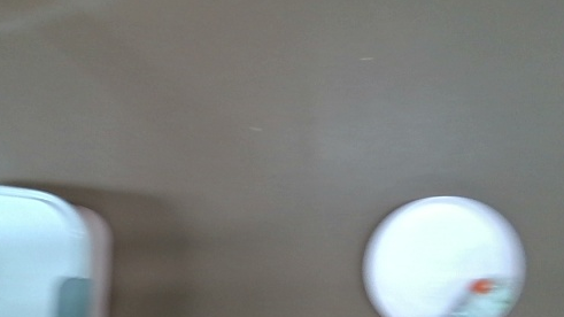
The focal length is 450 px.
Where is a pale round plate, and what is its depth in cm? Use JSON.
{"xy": [435, 245], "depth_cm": 57.6}
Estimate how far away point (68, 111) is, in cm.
61.8
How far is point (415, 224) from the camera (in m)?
0.57
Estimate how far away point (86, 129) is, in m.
0.62
